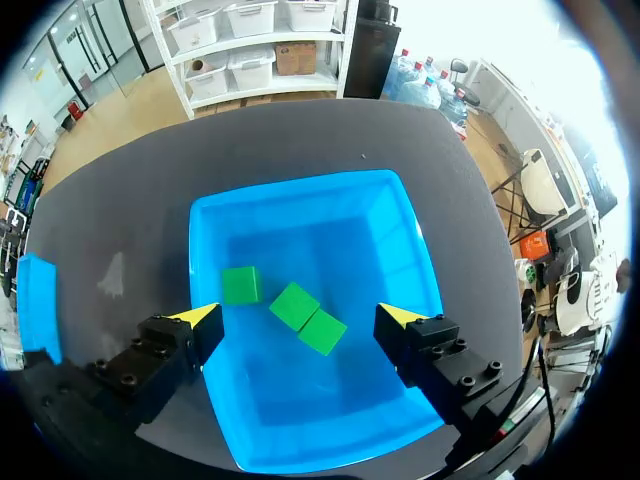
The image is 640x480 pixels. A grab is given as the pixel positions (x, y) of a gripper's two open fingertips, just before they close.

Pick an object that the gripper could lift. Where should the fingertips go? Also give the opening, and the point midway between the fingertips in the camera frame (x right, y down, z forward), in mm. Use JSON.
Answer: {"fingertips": [[288, 338], [327, 296]], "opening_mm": 53, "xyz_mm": [1, 75, 178]}

